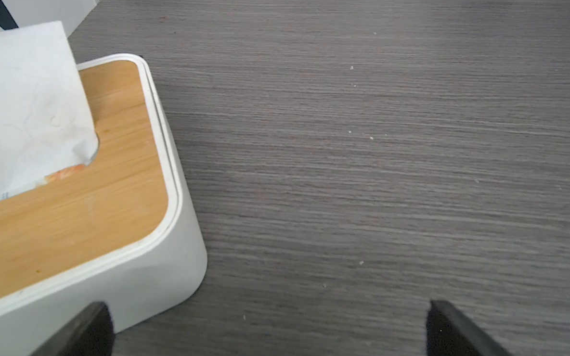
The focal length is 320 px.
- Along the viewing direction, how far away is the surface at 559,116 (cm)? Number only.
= 23.8
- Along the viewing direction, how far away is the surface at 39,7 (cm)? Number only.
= 33.2
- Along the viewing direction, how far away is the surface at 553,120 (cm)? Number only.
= 23.6
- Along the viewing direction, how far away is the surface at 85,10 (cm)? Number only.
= 39.9
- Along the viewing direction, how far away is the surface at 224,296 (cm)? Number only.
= 16.9
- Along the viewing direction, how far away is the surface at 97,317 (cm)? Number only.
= 9.1
